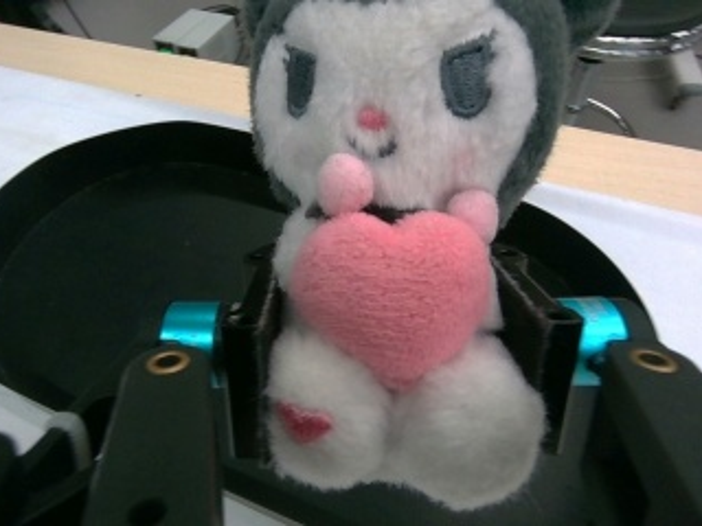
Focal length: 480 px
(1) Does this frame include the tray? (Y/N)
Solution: Y.
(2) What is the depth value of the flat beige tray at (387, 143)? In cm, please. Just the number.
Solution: Can't see any flat beige tray.
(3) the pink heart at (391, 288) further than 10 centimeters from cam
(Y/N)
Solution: N.
